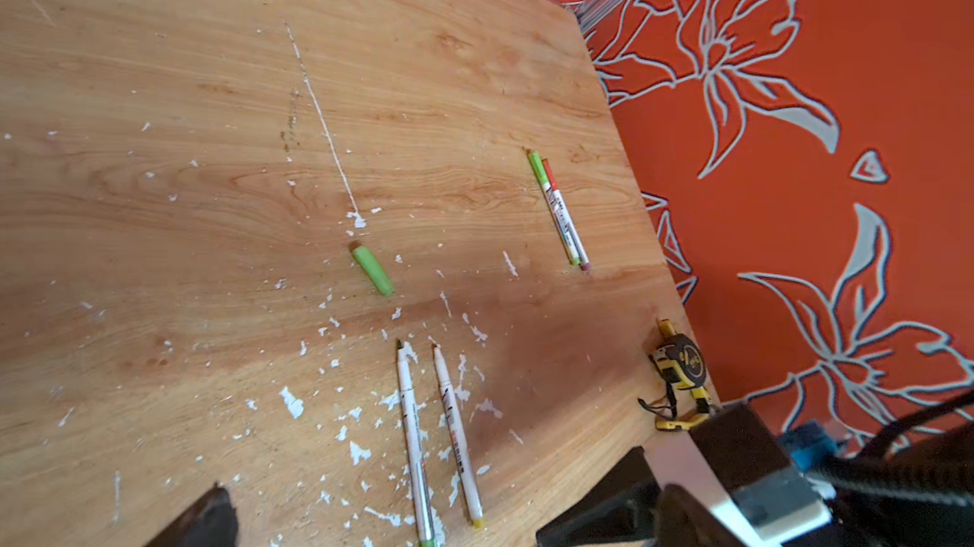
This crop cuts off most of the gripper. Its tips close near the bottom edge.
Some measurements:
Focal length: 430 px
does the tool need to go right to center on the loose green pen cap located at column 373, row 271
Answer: No.
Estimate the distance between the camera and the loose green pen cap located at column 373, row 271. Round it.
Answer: 33 centimeters.
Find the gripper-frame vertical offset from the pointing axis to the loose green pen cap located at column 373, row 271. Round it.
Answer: Down 7 centimeters.
